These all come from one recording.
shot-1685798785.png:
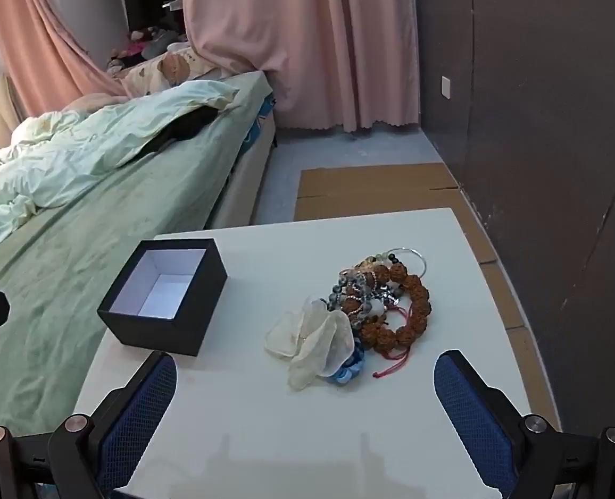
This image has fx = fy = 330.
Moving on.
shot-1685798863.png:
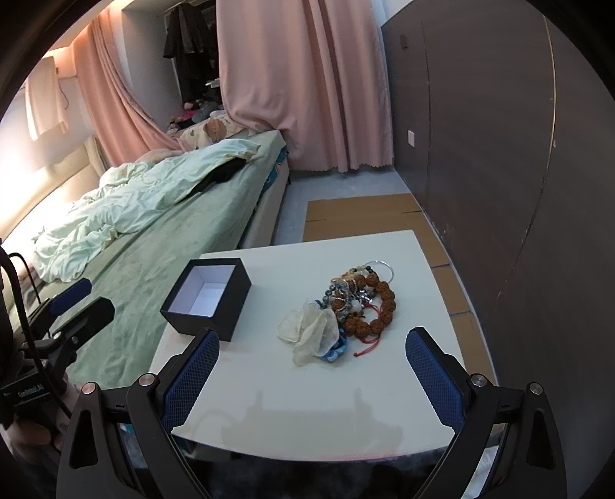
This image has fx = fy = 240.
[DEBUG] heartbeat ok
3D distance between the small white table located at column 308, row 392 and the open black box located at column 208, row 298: 0.236 m
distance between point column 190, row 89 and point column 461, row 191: 2.324 m
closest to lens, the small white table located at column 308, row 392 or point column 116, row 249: the small white table located at column 308, row 392
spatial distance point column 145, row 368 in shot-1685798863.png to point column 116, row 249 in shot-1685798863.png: 0.582 m
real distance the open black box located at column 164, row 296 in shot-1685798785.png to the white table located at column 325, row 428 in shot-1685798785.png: 0.246 m
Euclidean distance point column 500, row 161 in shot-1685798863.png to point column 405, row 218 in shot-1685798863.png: 0.738 m
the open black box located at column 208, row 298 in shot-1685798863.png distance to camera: 0.378 m
